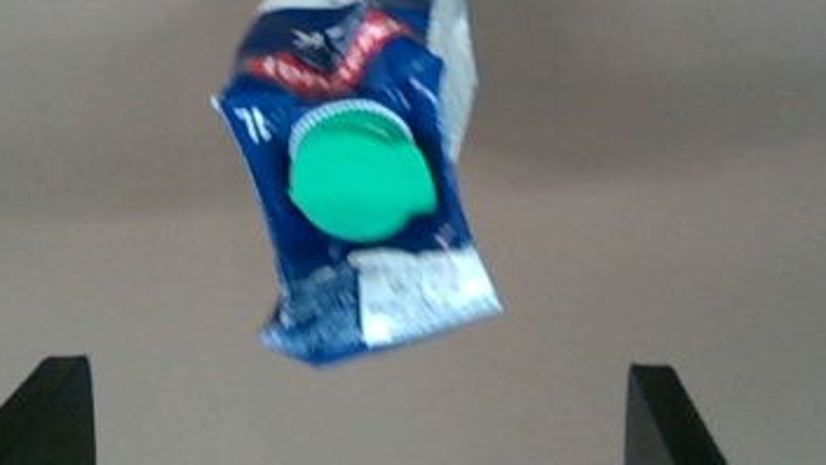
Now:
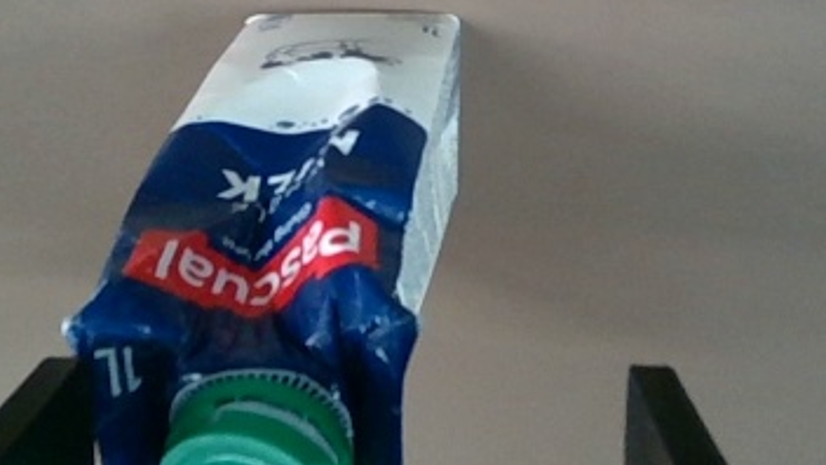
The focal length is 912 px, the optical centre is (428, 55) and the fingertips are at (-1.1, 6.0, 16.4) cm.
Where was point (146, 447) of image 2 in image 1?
[279, 175]
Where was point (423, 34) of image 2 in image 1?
out of view
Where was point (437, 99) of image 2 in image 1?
out of view
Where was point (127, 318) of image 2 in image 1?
[254, 94]
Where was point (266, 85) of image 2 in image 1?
out of view
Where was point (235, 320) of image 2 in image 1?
[325, 94]
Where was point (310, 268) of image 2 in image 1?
[369, 51]
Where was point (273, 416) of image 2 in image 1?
[361, 126]
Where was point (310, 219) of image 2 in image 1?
[363, 29]
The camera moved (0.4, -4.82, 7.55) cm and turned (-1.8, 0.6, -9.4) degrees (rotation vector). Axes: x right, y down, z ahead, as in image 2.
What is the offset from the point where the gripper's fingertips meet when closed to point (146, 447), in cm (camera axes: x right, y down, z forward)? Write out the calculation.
Match in image 1: (279, 175)
Lens distortion: small
Corrected for the turn = (279, 175) rotated by (1.8, -0.6, 9.4) degrees = (254, 120)
Shift in y = 120 - 447 = -327 px
Pixels from centre = 120 - 55 = 65 px
Depth = (focal length * move down - pixels from centre * move ahead) / shift = (912 * (-4.82) - 65 * 7.55) / (-327) = (-4395.84 - 490.75) / (-327) = -4886.59 / (-327) = 14.9 cm
Right of the camera = (x - centre x) * depth / focal length = (146 - 428) * 14.9 / 912 = -4.6 cm
Down from the camera = (y - centre y) * depth / focal length = (447 - 55) * 14.9 / 912 = 6.4 cm
From the fingertips = (right, down, depth) - fingertips = (-4.6, 6.4, 14.9) - (-1.1, 6.0, 16.4) = (-3.5, 0.4, -1.5) cm
If I closed now, would that point be between the fingertips? maybe
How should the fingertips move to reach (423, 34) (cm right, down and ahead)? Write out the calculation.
Match in image 1: out of view, so can't triangulate
Estimated depth ≈ 28.3 cm
Right of the camera = (x - centre x) * depth / focal length = (423 - 428) * 28.3 / 912 = -0.2 cm
Down from the camera = (y - centre y) * depth / focal length = (34 - 55) * 28.3 / 912 = -0.7 cm
From the fingertips = (right, down, depth) - fingertips = (-0.2, -0.7, 28.3) - (-1.1, 6.0, 16.4) = (0.9, -6.7, 11.9) cm
If I closed now, would that point be between the fingertips? no
